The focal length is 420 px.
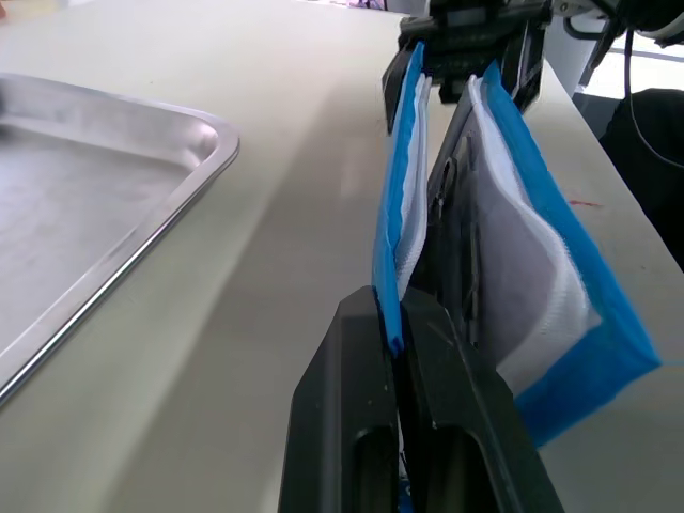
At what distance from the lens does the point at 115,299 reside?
178 mm

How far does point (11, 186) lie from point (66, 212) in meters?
0.044

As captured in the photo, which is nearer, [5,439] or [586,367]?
[586,367]

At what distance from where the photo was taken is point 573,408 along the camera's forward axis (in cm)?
8.3

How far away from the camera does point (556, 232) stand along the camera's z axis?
0.285ft

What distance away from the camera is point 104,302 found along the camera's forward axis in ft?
0.577

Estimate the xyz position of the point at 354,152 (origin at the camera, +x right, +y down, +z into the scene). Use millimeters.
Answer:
(8, -72, 289)

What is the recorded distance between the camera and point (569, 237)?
8.6 centimetres

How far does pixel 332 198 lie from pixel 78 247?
0.131 m

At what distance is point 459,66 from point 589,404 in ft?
0.685

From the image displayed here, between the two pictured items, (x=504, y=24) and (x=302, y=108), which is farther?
(x=302, y=108)

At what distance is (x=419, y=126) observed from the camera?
13.6 cm

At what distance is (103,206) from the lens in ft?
0.713

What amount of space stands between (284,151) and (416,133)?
169mm

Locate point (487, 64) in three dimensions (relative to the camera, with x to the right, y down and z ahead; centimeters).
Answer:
(8.1, -10.7, 23.2)

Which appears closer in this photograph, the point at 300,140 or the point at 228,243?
the point at 228,243

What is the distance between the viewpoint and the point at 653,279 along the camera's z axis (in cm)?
21.4
